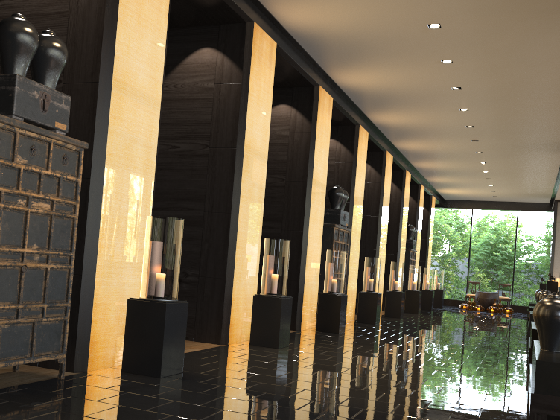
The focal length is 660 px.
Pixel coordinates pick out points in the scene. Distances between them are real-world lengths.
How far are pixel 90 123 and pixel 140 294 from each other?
5.13 feet

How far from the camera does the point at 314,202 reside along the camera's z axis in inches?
450

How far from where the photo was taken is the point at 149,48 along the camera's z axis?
20.7 ft

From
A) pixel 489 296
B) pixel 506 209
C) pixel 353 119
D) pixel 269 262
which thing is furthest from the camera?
pixel 506 209

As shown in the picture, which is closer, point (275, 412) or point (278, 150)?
point (275, 412)

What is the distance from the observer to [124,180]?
600cm

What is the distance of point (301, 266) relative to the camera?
36.3 ft

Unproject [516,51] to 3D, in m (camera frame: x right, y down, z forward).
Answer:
(3.37, -2.26, 9.79)

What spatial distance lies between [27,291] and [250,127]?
178 inches

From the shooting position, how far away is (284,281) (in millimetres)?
8511

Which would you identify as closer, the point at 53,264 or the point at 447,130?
the point at 53,264

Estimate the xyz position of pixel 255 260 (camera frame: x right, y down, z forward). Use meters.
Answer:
(-0.34, 0.69, 9.02)

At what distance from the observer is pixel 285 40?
9765 mm

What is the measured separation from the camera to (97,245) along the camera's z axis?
18.5 feet

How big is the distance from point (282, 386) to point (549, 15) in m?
5.81

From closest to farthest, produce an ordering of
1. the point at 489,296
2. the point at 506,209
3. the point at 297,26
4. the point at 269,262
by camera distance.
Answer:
the point at 269,262 < the point at 297,26 < the point at 489,296 < the point at 506,209

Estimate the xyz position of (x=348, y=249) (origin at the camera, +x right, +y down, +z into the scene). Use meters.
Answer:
(1.44, 0.82, 13.89)

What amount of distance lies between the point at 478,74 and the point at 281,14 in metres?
3.78

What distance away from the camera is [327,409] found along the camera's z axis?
16.1ft

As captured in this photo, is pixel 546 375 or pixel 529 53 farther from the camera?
pixel 529 53

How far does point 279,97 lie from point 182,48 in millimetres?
2963

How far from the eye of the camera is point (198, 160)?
860 centimetres

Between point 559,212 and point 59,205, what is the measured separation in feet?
72.0
